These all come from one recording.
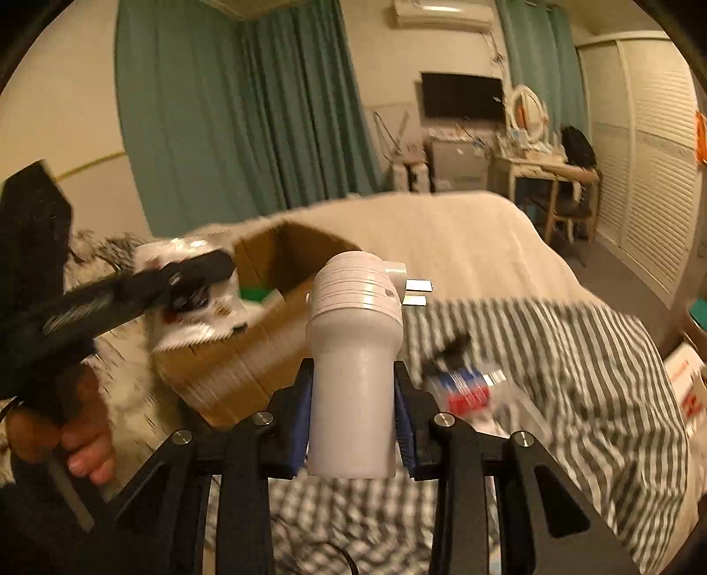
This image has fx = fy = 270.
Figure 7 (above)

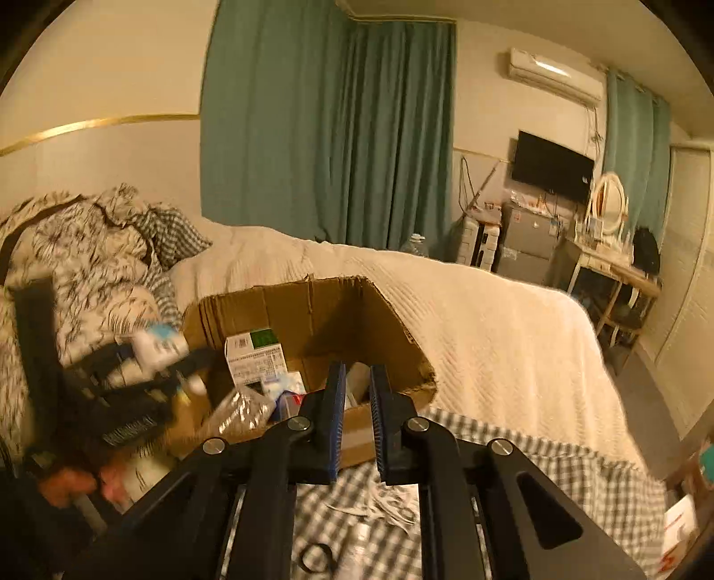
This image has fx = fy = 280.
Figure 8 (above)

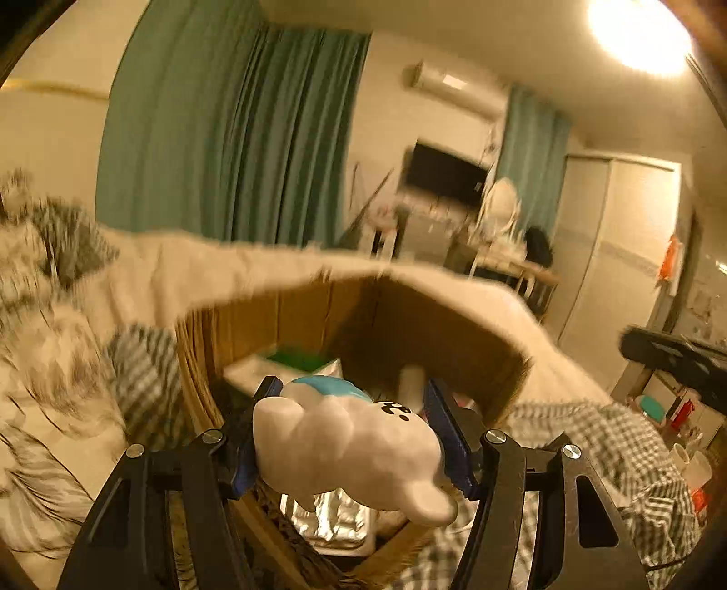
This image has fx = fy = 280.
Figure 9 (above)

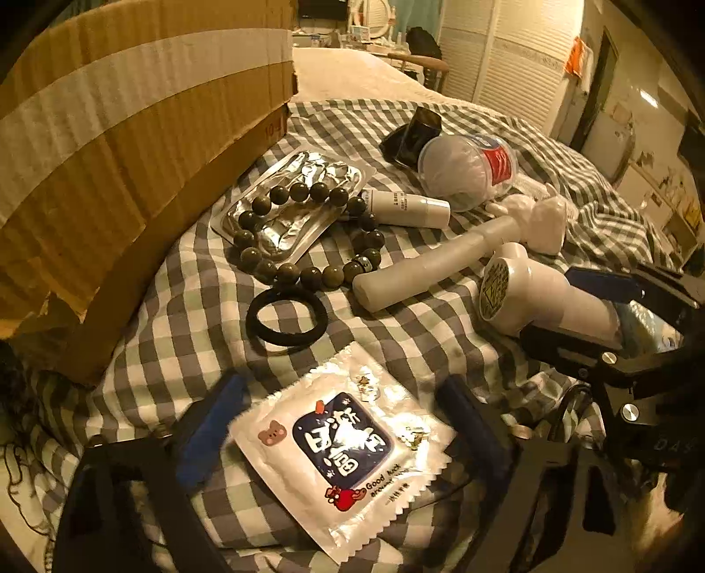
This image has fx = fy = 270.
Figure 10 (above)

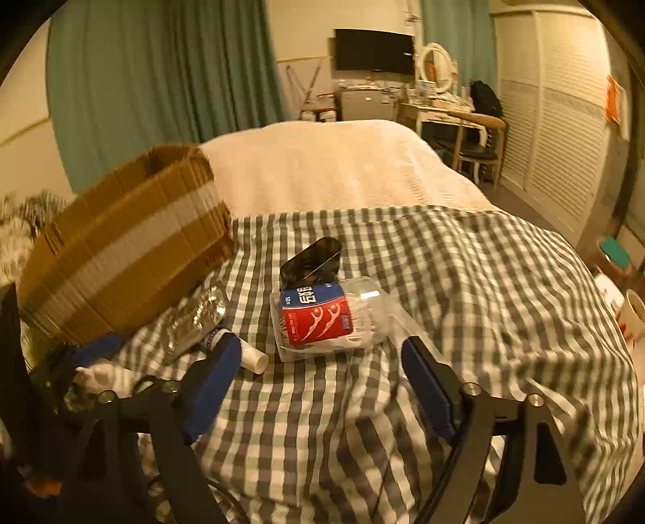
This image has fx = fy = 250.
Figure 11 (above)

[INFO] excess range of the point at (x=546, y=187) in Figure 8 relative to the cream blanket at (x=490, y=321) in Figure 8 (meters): 1.2
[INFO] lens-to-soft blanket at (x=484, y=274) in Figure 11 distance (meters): 0.2
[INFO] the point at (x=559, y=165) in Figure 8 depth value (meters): 1.5
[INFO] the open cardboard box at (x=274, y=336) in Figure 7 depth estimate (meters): 0.3
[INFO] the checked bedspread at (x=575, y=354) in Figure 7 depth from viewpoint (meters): 0.3
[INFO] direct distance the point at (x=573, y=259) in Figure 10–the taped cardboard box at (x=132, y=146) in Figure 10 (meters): 0.3
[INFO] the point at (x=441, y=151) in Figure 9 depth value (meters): 2.0
